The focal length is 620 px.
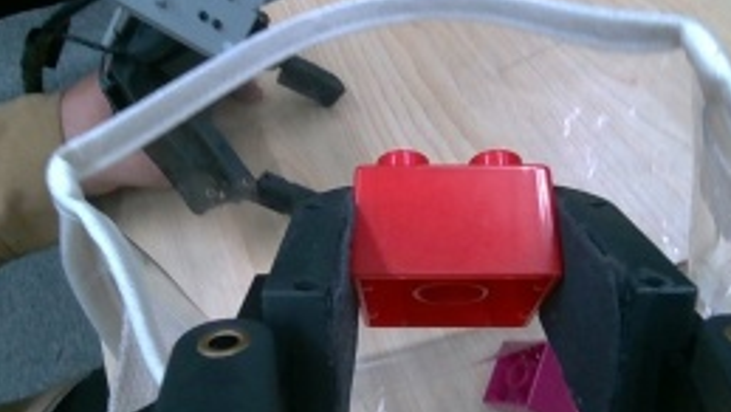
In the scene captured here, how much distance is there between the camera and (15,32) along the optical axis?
1.562 metres

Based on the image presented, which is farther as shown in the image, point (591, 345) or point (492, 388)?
point (492, 388)

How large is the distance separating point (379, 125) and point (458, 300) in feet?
0.971

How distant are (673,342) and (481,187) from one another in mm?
40

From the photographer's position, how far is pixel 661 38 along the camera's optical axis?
135 mm

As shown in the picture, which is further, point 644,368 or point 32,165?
point 32,165

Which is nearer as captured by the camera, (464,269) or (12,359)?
(464,269)

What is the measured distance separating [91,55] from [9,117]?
1.236 metres

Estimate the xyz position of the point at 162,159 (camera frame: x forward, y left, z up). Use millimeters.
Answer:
(321, 104, 24)

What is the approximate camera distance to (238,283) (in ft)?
1.157

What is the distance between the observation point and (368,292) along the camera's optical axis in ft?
0.330

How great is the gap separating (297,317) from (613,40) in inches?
4.40

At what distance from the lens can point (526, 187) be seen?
3.97 inches

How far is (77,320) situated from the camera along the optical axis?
3.719 feet

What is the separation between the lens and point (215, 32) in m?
0.283

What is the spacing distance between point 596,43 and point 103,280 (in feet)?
0.482

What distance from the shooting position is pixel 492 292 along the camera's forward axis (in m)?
0.098

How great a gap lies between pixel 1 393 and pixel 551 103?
1.097 meters

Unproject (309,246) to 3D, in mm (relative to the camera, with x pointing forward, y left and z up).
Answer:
(83, 7, -5)

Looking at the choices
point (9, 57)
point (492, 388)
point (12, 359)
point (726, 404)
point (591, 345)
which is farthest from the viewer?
point (9, 57)

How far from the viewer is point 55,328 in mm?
1133

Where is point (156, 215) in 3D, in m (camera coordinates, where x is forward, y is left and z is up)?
(0.386, 0.128, -0.006)

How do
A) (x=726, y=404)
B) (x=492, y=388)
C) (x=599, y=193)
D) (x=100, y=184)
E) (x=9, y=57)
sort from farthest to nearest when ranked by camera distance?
(x=9, y=57) > (x=100, y=184) > (x=599, y=193) > (x=492, y=388) > (x=726, y=404)
